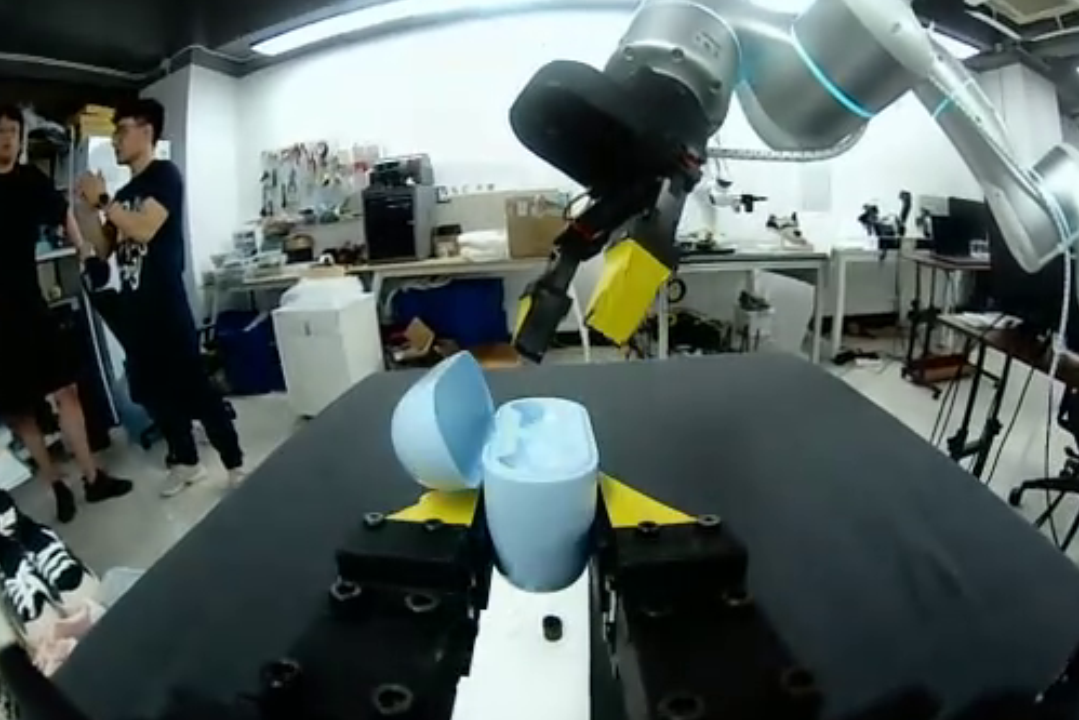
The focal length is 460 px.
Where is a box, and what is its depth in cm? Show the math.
Location: (533, 215)
Edge pixels: (536, 195), (536, 256)
Span in the image = 256 − 195 = 61 px
Real span ≈ 32.5 cm
Depth = focal length × real span / span in the image = 460 × 32.5 / 61 = 245.1 cm
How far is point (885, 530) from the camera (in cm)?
24.2
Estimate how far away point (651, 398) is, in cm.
54.2
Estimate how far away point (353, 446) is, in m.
0.45
